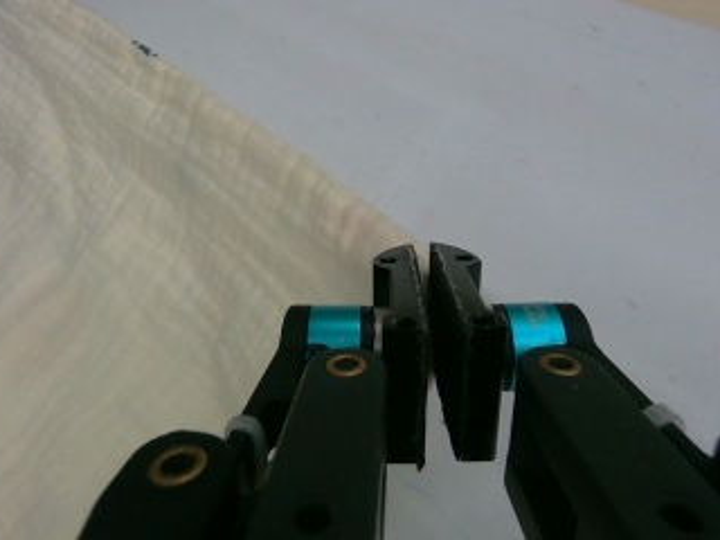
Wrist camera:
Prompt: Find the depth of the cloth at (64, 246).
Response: 19.8 cm

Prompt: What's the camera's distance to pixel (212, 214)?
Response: 18.1 cm

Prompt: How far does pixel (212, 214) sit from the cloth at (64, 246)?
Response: 6.8 cm

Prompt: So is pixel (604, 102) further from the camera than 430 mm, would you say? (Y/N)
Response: N

